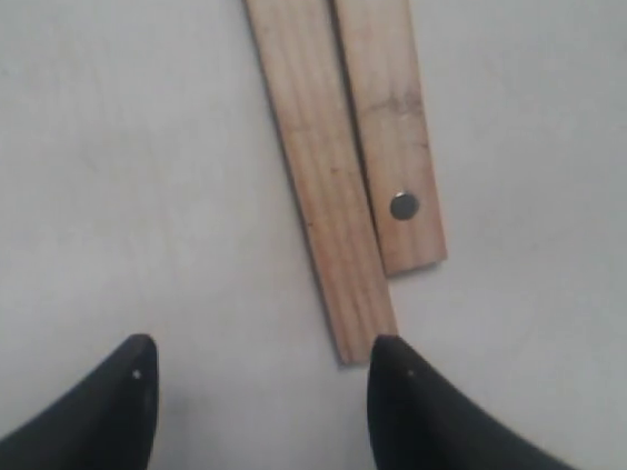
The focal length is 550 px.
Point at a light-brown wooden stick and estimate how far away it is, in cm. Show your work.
Pixel: (291, 26)
Endpoints: (292, 177), (357, 161)
Size in the image = sqrt((357 - 292)^2 + (177 - 161)^2) = 67 px
Real size ≈ 1.7 cm
Distance from the camera = focal length * real size / size in the image = 550 * 1.7 / 67 = 14.0 cm
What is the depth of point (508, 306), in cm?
15.7
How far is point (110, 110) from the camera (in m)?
0.140
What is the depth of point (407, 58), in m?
0.137
